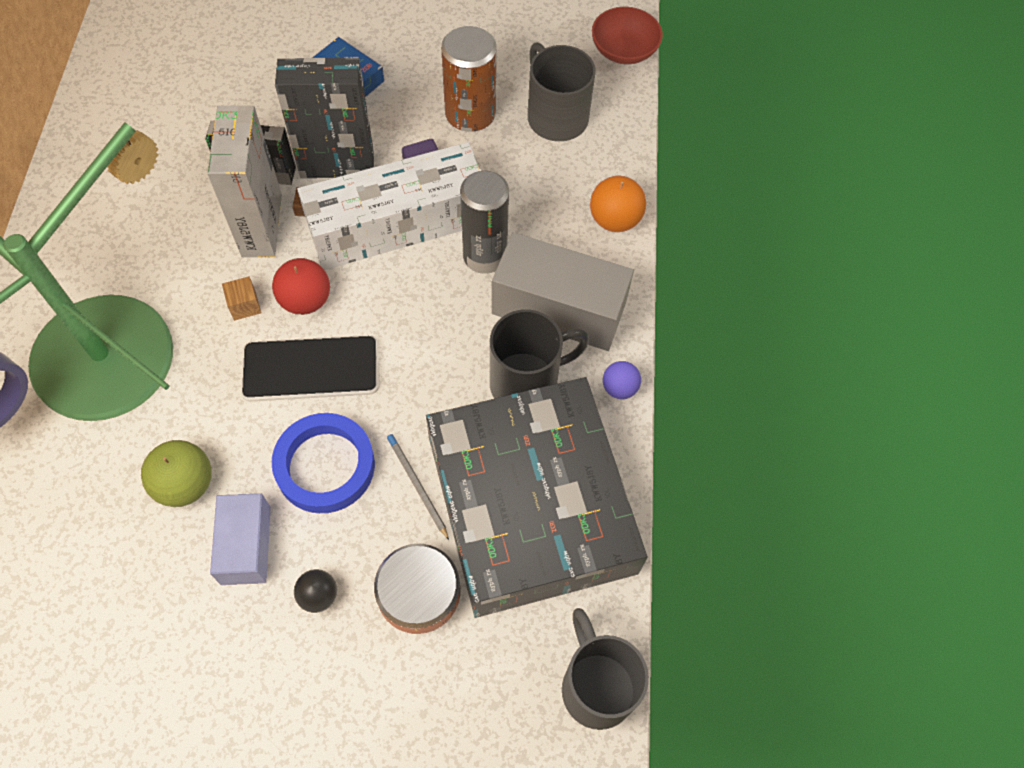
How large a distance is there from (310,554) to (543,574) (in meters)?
0.249

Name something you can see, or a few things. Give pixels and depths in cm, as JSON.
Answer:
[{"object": "ball", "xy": [315, 591], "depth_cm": 94.7}]

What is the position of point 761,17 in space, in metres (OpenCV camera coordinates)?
(0.647, -0.950, 2.524)

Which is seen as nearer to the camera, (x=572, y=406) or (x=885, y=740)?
(x=572, y=406)

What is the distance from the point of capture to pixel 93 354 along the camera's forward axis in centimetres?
106.8

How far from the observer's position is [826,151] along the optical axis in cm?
233.5

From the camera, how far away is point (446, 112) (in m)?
1.243

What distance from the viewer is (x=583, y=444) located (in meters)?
0.996

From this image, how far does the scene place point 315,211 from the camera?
110.7 cm

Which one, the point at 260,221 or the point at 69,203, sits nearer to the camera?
the point at 69,203

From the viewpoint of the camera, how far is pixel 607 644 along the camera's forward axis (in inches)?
35.93

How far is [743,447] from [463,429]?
1.126 m

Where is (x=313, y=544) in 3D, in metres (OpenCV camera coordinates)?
(-0.206, 0.167, 1.011)

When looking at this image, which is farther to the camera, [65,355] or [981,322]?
[981,322]

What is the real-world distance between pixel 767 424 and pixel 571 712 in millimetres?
1210

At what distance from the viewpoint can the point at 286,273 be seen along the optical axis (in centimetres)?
108.6

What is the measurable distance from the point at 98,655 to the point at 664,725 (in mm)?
1103

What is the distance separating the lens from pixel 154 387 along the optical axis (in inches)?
42.24
